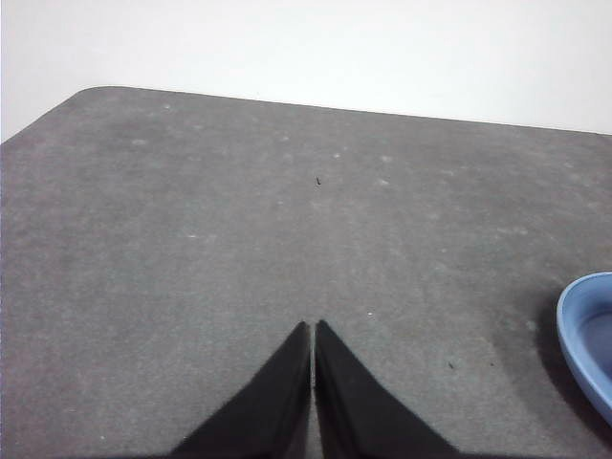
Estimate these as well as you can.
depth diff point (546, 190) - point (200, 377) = 28 cm
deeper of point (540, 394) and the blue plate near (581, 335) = the blue plate near (581, 335)
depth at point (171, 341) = 27 cm
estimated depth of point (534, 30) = 66 cm
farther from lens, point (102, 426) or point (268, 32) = point (268, 32)
